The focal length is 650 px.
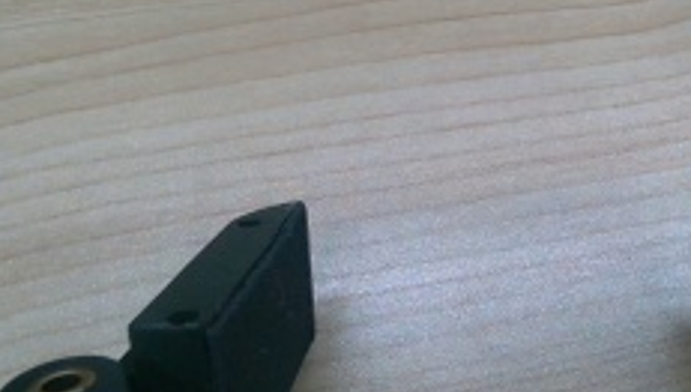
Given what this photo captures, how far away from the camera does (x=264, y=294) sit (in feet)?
0.25

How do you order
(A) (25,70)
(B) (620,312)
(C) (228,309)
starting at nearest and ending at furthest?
(C) (228,309) → (B) (620,312) → (A) (25,70)

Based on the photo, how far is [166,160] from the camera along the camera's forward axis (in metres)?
0.13

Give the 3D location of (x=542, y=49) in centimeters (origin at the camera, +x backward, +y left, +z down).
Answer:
(-13.6, -4.2, -3.2)

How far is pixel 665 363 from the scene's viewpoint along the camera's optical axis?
0.10 m

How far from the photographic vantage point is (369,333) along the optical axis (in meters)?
0.11

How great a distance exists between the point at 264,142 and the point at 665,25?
9.0 cm

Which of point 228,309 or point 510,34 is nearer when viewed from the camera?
point 228,309

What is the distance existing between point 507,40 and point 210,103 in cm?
6.3

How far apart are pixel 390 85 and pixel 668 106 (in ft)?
0.19

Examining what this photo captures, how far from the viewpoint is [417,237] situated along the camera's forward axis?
0.12 meters

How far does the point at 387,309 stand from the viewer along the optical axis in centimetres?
11.1

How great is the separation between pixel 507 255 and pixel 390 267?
0.02m

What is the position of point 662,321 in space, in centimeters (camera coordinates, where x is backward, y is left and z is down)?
(-10.3, -5.4, 2.1)

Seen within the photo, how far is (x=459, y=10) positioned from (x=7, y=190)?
0.318 ft

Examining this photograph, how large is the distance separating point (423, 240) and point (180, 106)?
0.06 m

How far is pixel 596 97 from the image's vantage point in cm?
12.8

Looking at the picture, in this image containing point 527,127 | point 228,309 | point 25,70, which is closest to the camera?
point 228,309

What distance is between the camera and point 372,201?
4.80 inches

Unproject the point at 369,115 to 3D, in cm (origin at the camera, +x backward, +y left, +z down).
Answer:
(-13.2, -0.5, -1.6)

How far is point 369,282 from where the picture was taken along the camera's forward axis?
0.11m

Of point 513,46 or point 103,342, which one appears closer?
point 103,342

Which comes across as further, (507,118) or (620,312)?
(507,118)
